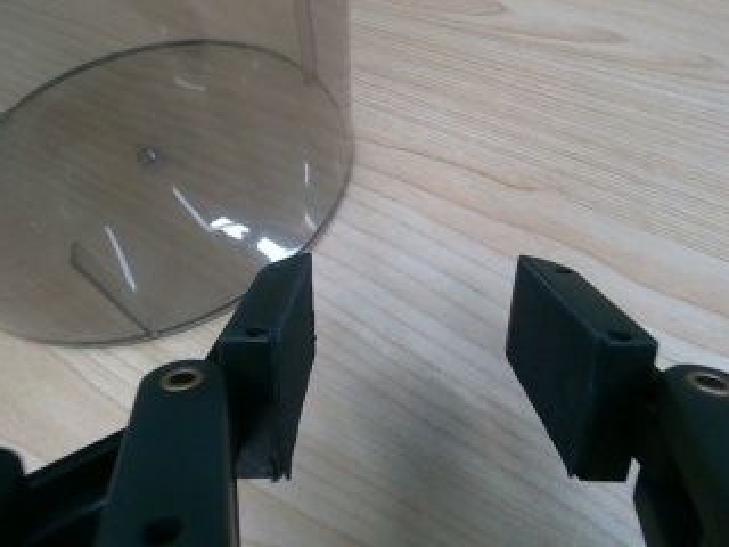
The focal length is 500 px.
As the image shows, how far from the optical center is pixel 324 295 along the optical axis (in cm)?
14.2

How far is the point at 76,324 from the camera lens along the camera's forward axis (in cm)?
14.0

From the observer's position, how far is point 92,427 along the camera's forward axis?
0.12 meters

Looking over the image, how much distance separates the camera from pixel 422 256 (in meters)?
0.15

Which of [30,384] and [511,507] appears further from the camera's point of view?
[30,384]

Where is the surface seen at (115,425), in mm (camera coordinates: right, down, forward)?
(-63, 38, 125)

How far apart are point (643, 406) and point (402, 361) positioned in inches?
2.66

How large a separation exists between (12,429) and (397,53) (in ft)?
0.60

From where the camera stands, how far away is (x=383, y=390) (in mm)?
126

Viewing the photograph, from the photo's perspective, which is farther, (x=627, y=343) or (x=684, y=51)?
(x=684, y=51)

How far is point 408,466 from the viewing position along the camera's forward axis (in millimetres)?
116

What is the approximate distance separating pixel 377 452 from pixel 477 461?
0.02 metres

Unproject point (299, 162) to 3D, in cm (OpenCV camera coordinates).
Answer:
(-2.1, -3.7, 16.4)

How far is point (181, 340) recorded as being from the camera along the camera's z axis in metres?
0.14

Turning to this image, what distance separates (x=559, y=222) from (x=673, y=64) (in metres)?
0.10

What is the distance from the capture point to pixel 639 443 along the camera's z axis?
0.231ft

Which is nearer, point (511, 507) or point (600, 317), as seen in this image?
point (600, 317)
